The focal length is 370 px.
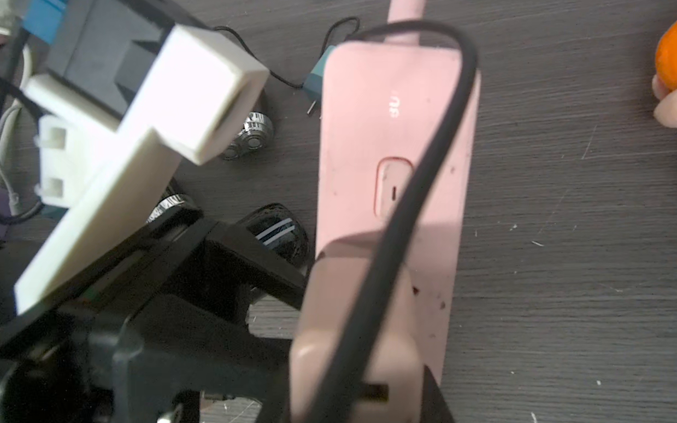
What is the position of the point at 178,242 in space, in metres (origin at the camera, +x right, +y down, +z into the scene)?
(-0.059, 0.010, 0.145)

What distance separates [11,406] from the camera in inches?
3.67

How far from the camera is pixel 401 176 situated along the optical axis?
0.321ft

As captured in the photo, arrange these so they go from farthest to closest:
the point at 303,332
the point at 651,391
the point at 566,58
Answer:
the point at 566,58
the point at 651,391
the point at 303,332

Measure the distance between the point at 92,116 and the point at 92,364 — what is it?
0.060m

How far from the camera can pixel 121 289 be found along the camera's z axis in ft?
0.386

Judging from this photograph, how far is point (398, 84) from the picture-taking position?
0.092 metres

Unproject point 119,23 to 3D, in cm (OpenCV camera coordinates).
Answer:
(-5.3, -4.4, 9.2)

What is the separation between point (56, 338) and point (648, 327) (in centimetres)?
28.0

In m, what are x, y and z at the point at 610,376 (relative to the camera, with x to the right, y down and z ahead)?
(0.160, 0.090, 0.210)

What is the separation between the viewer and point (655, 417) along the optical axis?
7.84 inches

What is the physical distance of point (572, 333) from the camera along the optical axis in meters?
0.221

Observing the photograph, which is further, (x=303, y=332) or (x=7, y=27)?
(x=7, y=27)

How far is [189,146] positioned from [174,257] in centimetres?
5.3

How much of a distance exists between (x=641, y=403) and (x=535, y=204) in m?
0.119

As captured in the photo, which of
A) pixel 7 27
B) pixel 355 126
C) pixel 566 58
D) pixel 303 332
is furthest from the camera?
pixel 7 27

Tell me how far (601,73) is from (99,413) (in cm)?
33.5

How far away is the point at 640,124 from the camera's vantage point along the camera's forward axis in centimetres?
23.7

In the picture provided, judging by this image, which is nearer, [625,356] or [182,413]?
[182,413]

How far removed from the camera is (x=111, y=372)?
4.15 inches

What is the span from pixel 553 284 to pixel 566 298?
11mm

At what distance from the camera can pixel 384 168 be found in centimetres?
9.8
